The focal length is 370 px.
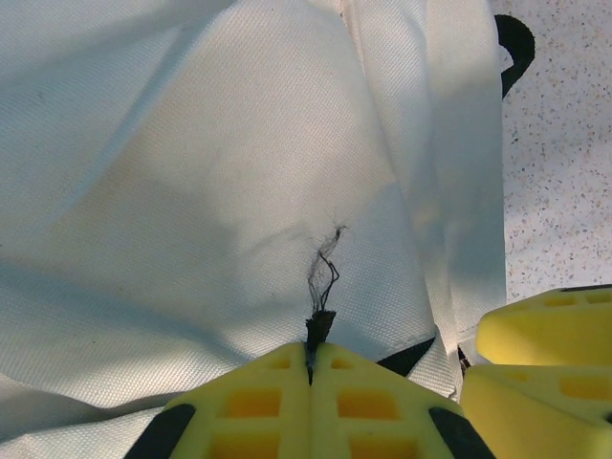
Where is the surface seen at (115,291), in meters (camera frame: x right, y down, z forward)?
(-0.061, 0.020, 0.117)

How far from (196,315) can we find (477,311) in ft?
0.431

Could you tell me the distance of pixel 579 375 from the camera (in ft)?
0.286

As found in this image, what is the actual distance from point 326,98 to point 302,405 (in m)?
0.108

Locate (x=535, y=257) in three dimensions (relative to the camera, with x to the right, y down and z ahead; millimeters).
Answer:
(156, 20, 251)

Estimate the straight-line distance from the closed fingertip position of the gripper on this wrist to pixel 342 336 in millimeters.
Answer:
41

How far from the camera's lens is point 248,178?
5.12 inches

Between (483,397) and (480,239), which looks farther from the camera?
(480,239)

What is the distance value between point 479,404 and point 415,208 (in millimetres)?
81

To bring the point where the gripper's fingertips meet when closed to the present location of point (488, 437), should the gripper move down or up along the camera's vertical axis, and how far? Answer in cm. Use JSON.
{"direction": "down", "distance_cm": 2.0}

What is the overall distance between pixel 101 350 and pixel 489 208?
0.170 metres

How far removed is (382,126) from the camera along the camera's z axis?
0.149 metres

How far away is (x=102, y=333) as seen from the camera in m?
0.112

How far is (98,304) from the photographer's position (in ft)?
0.375

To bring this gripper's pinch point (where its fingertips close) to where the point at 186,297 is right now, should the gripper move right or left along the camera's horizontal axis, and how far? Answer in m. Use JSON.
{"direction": "left", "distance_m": 0.041}

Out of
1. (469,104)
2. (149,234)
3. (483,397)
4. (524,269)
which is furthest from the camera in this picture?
(524,269)

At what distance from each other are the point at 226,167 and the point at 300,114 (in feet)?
0.110

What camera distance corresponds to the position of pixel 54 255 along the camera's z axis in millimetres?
112

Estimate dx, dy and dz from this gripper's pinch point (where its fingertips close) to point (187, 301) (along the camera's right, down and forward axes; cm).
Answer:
(-4.1, -1.0, 3.0)

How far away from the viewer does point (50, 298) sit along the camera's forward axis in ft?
0.358

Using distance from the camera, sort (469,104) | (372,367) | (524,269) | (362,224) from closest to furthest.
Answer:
(372,367)
(362,224)
(469,104)
(524,269)

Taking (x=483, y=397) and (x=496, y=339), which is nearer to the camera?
(x=483, y=397)

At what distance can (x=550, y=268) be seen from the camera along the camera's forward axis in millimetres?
253

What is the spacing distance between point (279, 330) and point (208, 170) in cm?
6.0

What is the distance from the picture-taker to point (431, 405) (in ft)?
0.205

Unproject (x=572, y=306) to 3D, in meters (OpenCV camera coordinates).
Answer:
(0.091, 0.027, 0.126)
